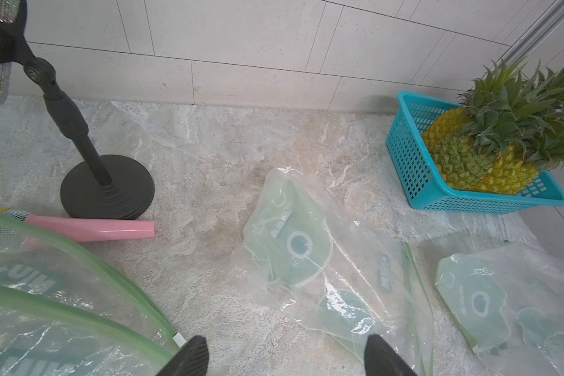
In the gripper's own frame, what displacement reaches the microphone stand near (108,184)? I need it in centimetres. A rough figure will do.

left by 25, down by 3, forward by 25

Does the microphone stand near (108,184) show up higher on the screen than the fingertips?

yes

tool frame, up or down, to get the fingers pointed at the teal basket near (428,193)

down

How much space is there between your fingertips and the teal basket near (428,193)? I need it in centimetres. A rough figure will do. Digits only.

45

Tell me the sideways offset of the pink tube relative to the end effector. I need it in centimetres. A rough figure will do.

left by 25

